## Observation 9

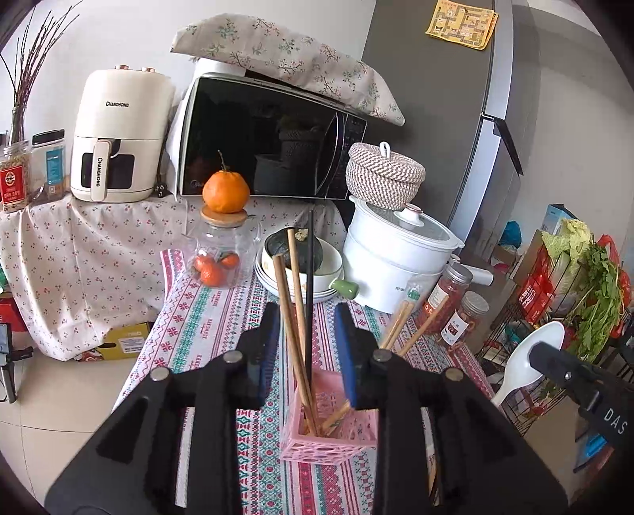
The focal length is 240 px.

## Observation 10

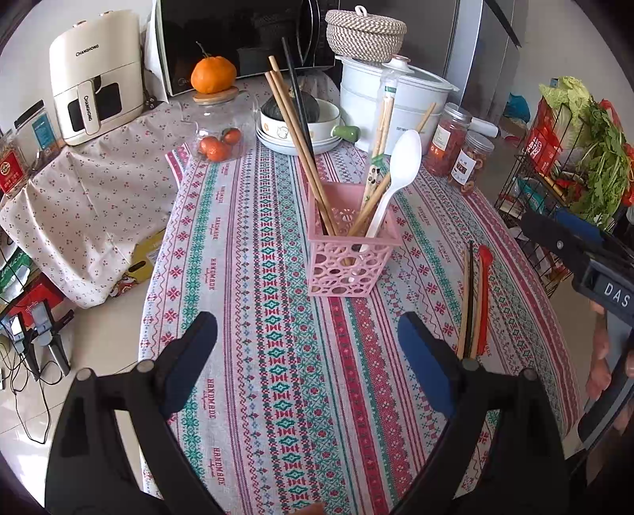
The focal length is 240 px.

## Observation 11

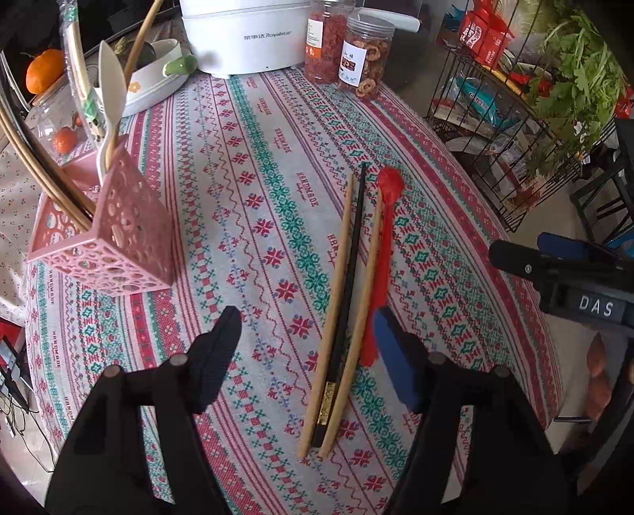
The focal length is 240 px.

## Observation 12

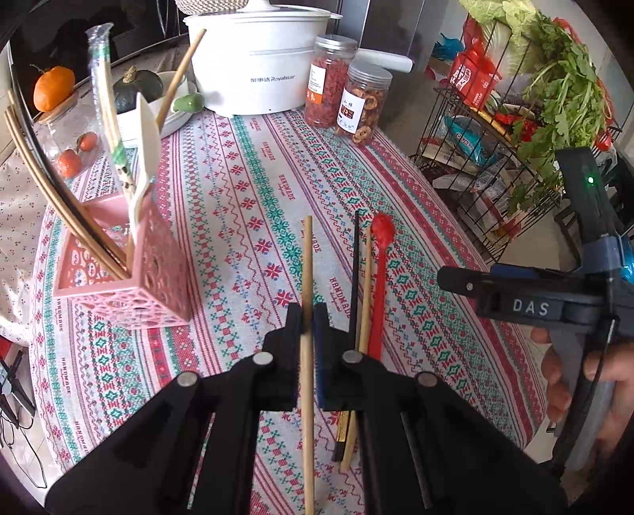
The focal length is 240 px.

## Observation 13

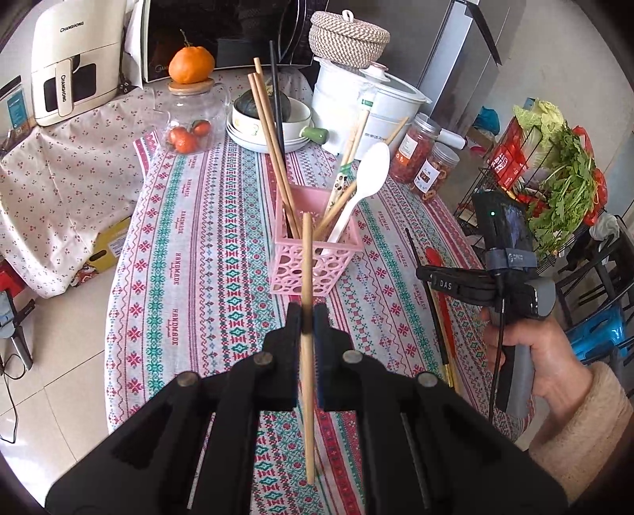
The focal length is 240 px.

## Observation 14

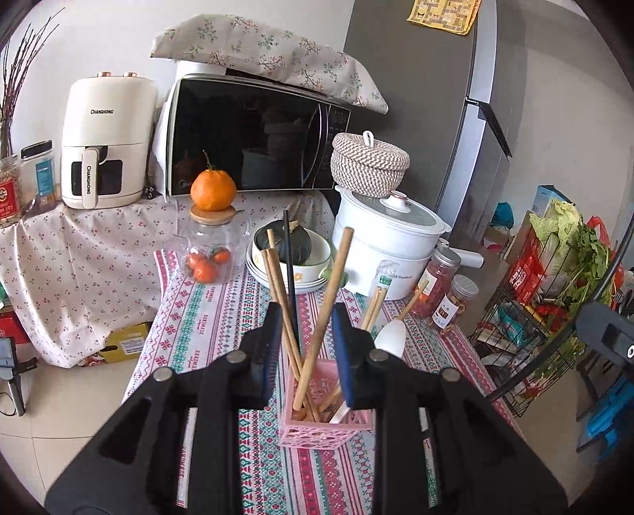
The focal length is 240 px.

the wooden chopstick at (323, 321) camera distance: 128 mm
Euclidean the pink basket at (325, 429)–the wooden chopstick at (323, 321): 129 mm
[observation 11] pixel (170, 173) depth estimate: 218 mm
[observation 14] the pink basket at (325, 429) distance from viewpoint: 172 mm
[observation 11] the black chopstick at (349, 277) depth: 182 mm
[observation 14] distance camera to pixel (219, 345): 315 mm
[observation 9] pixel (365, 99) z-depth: 511 mm
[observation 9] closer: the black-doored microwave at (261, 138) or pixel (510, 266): The black-doored microwave at (261, 138)
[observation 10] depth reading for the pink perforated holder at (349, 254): 203 mm
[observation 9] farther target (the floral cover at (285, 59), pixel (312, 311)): The floral cover at (285, 59)
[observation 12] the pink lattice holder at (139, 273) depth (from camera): 106 mm
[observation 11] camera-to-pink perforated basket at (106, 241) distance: 94 mm
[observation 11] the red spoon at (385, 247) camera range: 195 mm
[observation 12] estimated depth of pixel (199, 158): 289 mm
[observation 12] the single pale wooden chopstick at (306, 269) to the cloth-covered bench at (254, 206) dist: 141 mm
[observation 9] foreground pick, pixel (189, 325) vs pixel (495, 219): Pixel (189, 325)
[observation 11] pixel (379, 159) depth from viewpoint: 237 mm
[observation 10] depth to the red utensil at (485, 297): 259 mm
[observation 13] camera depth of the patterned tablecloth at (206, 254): 280 mm
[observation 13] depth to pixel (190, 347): 212 mm
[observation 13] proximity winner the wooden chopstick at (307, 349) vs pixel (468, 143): The wooden chopstick at (307, 349)
